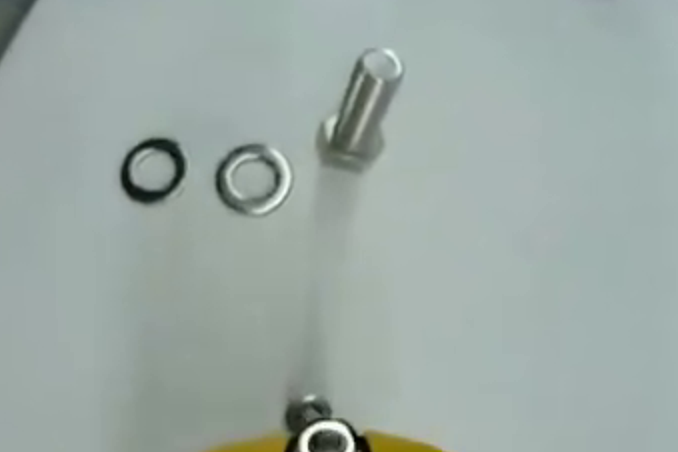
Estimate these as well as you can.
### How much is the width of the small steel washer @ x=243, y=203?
35 mm

